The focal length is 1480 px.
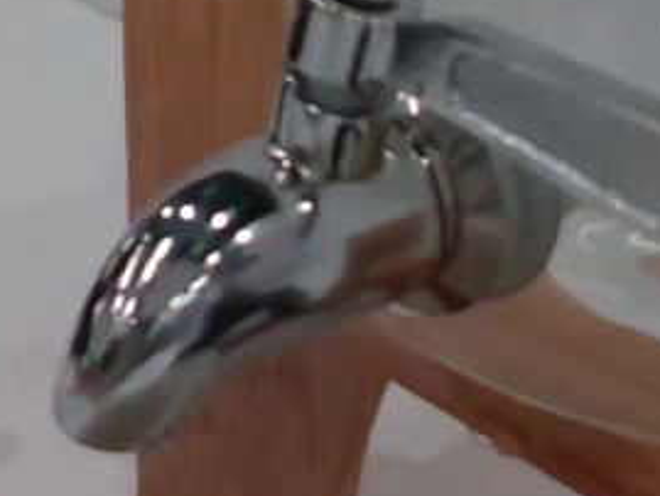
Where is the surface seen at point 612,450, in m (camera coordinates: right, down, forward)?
(0.037, 0.027, 0.200)

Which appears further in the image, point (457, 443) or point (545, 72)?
point (457, 443)

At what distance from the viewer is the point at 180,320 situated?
0.171 meters

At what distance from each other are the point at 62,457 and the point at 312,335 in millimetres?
202

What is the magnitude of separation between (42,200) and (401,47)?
357 mm

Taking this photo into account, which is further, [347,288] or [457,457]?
[457,457]

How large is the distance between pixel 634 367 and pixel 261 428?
0.362 ft

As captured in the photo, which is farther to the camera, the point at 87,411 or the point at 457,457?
the point at 457,457

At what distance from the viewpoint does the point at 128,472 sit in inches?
14.41

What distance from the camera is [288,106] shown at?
173 mm

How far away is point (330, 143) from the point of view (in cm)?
17.4

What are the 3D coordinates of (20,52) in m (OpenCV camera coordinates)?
(-0.133, -0.084, 0.634)

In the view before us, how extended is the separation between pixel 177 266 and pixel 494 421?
0.203 feet

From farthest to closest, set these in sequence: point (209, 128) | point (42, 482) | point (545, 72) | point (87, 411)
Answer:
point (42, 482), point (209, 128), point (87, 411), point (545, 72)

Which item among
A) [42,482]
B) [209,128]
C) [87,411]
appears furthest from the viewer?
[42,482]

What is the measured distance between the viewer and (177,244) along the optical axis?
6.82 inches

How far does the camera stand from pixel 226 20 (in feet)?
0.864

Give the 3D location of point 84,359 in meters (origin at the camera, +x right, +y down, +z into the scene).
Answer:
(-0.029, 0.013, 0.175)

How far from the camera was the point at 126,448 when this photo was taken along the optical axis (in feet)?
0.575

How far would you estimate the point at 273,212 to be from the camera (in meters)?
0.174

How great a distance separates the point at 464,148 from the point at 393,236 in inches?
0.55

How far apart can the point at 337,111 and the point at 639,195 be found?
4.4cm

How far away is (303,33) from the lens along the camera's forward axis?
166 millimetres
